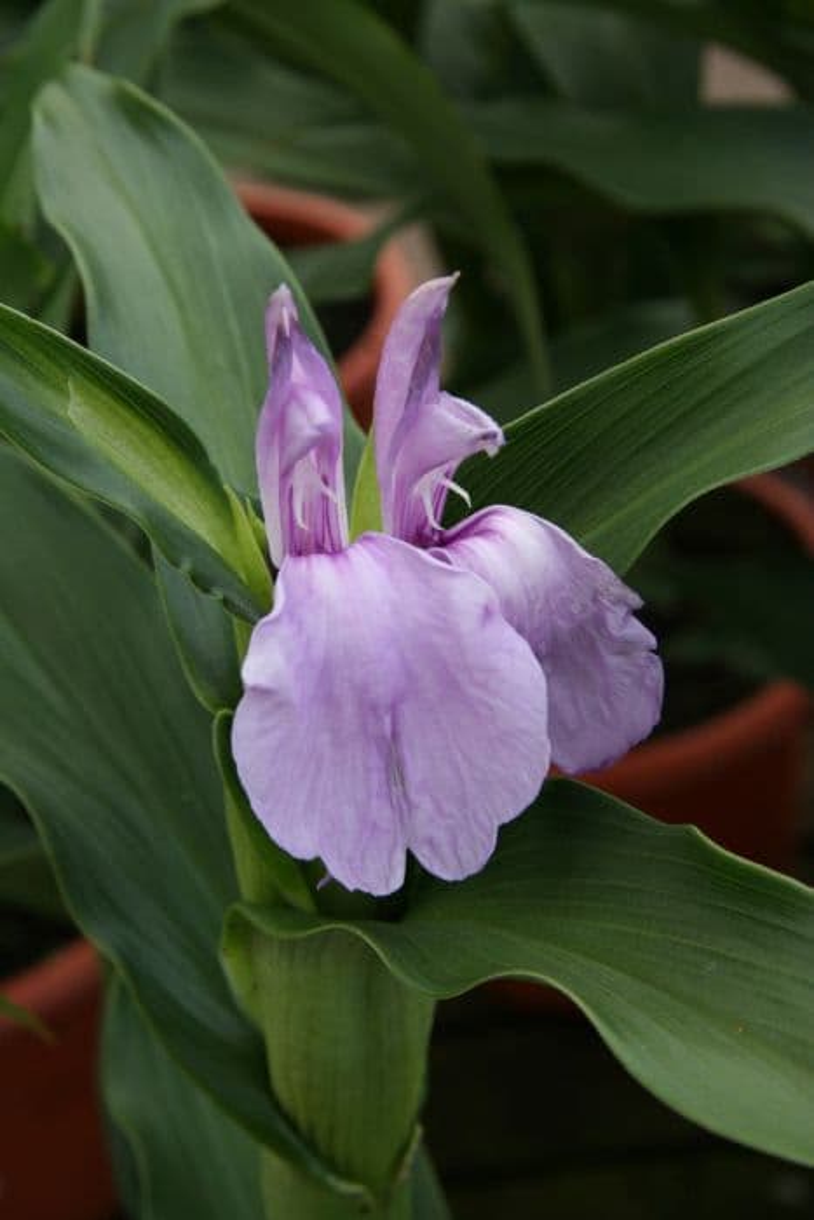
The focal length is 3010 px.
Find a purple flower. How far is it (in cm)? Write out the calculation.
Pixel: (417, 628)
Endpoints: (286, 288), (464, 874)
Size in the image = sqrt((464 - 286)^2 + (874 - 288)^2) = 612 px
Physical size: about 6.7 cm
Depth = focal length * physical size / size in the image = 3010 * 6.7 / 612 = 33.0 cm
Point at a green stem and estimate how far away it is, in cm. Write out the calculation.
Pixel: (344, 1067)
Endpoints: (319, 935), (368, 1213)
Size in the image = sqrt((368 - 319)^2 + (1213 - 935)^2) = 282 px
Physical size: about 3.6 cm
Depth = focal length * physical size / size in the image = 3010 * 3.6 / 282 = 38.4 cm
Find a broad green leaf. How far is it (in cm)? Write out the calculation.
Pixel: (164, 260)
Endpoints: (70, 72), (255, 494)
Size in the image = sqrt((255 - 70)^2 + (494 - 72)^2) = 461 px
Physical size: about 6.3 cm
Depth = focal length * physical size / size in the image = 3010 * 6.3 / 461 = 41.1 cm
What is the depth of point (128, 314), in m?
0.398
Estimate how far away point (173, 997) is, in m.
0.398
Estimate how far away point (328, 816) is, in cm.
32.7
